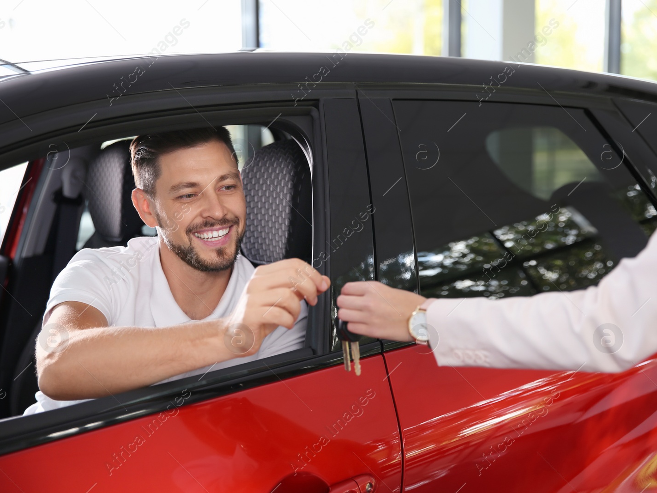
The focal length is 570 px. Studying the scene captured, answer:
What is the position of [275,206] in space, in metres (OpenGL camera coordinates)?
(-0.12, 0.09, -1.29)

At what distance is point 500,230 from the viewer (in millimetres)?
1227

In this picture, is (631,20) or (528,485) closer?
(528,485)

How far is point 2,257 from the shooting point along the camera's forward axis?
70.1 inches

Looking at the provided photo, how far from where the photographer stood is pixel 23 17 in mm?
3292

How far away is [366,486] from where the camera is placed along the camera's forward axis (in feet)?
3.11

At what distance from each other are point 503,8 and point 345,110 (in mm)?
4576

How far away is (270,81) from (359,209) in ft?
0.93

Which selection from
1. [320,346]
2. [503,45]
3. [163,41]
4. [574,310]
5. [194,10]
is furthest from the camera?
[503,45]

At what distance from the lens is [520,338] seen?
89 centimetres

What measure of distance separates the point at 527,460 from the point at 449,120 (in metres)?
0.69

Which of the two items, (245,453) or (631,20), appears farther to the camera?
(631,20)

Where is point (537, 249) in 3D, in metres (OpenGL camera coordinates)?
(0.46, -0.01, -1.26)

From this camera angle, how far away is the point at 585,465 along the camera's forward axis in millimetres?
1176

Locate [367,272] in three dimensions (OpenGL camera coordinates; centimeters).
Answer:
(7, -5, -105)

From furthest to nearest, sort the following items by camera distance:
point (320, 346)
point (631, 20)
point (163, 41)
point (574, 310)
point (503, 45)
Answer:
point (631, 20) > point (503, 45) > point (163, 41) > point (320, 346) > point (574, 310)

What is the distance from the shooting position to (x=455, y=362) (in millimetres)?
950

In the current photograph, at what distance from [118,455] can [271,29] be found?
4.06 m

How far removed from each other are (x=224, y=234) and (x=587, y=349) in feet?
2.58

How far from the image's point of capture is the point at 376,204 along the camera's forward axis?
3.50 feet

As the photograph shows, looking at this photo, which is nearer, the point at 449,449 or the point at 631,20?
the point at 449,449

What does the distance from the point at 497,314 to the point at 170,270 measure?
32.2 inches

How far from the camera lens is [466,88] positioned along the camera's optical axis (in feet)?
4.05
